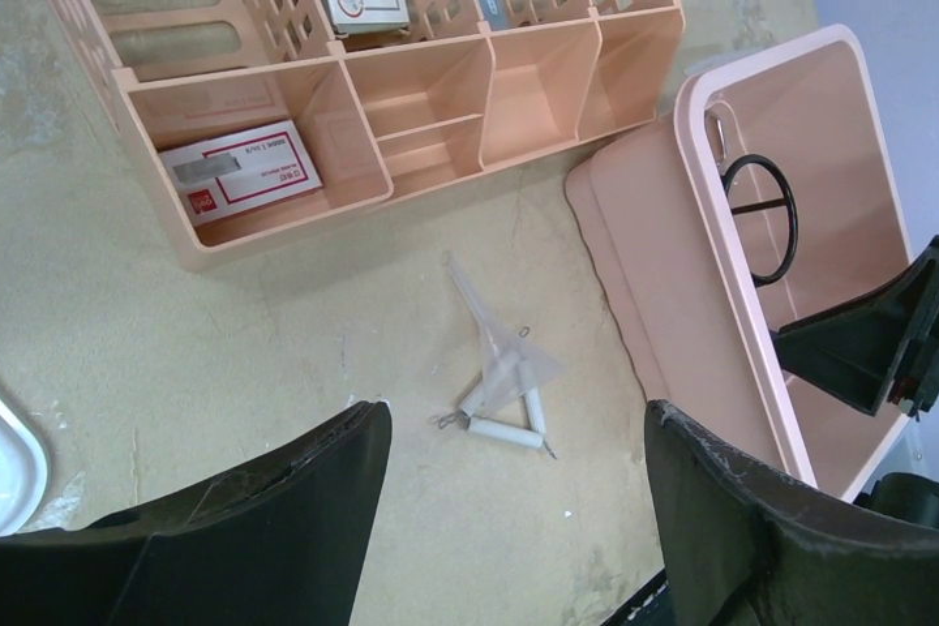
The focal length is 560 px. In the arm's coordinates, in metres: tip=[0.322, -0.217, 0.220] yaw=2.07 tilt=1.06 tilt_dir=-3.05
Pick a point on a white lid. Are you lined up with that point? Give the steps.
White lid: pixel (16, 463)
Going straight down, the gripper lands at: (320, 391)
Offset right in the image ≈ -0.123 m
Offset up in the image ≈ -0.027 m
Image right, in the arm's axes = (cos(yaw), sin(yaw)) = (cos(2.07), sin(2.07)) = (-0.479, 0.878)
Image up, in the arm's axes = (-sin(yaw), cos(yaw)) = (-0.878, -0.479)
Move = offset right · image right + offset up · image up = -0.123 · (-0.479, 0.878) + (-0.027) · (-0.878, -0.479) = (0.083, -0.095) m
Target = tip + move = (0.322, -0.217) + (0.083, -0.095) = (0.405, -0.312) m
Length of the move = √(0.083² + (-0.095)²) = 0.126 m
Lined up (within 0.02 m)? 0.126 ≥ 0.02, so no
